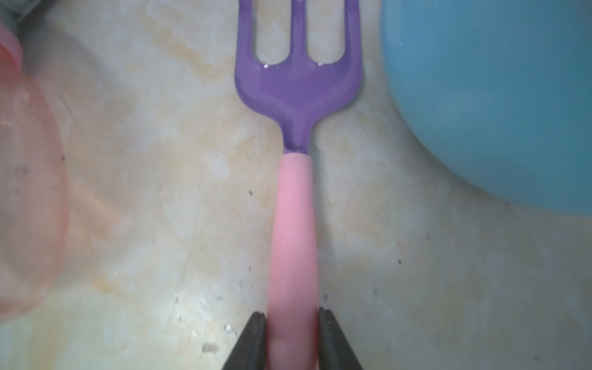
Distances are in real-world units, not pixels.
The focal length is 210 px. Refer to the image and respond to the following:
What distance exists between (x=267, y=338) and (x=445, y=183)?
0.11m

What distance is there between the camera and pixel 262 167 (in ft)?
0.38

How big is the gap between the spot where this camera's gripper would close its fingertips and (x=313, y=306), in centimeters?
1.8

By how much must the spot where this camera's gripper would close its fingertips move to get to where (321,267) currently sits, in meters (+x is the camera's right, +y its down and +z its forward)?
(0.015, -0.016, 0.012)

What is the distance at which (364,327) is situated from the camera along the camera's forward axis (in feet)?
0.34

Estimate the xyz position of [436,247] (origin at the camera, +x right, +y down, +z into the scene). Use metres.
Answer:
(0.074, 0.025, 0.106)

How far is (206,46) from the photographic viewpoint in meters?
0.12

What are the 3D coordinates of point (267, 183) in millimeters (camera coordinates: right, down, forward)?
(-13, -6, 114)

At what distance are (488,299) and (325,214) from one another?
0.294 feet

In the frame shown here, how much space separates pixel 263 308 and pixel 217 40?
0.477 feet

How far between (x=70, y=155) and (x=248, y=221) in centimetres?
11.0

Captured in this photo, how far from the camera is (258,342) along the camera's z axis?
74 millimetres

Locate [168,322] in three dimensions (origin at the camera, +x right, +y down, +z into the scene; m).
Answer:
(-0.064, 0.061, 0.108)

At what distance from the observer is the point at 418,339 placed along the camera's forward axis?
0.10 meters

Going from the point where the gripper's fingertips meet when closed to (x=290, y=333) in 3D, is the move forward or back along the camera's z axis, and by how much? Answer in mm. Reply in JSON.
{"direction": "back", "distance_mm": 19}

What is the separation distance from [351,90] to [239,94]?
63 millimetres

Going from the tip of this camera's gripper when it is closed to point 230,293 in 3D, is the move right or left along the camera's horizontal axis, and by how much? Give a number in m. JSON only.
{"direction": "left", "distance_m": 0.032}

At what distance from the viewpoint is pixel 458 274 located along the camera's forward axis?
0.343ft

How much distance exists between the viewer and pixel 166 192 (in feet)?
0.38

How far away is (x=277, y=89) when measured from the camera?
0.11 meters

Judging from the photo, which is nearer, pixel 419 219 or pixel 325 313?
pixel 325 313

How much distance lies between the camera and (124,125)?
0.12 m

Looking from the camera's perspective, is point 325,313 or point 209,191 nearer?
point 325,313

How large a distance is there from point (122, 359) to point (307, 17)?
203mm
